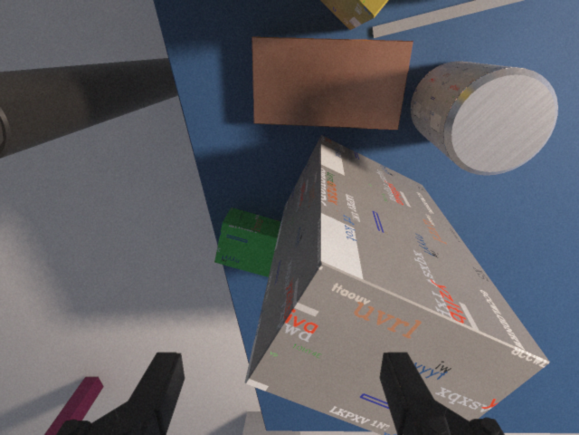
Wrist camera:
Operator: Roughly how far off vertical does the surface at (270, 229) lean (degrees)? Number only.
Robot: 0
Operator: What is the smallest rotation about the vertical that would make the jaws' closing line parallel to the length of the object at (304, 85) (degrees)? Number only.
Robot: 1
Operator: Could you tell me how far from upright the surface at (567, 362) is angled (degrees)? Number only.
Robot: 90
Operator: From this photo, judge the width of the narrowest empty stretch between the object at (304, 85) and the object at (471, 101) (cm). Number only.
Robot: 1.2
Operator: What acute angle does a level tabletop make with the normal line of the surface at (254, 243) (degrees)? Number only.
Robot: 90
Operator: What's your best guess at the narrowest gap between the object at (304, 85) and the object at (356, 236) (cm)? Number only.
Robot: 1.4
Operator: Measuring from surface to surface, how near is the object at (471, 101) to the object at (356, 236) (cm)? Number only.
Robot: 4.6
